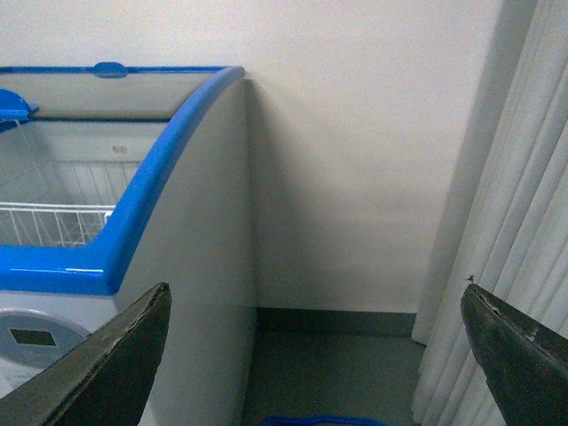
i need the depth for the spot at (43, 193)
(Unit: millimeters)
About 751 mm.
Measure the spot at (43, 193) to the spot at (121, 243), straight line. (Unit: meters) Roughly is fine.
approx 0.61 m
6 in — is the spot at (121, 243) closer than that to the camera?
No
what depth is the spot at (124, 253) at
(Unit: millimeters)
The spot at (124, 253) sits about 283 mm away.
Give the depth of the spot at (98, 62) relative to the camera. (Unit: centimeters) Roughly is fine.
Close to 71 cm.
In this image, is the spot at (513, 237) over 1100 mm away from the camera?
No
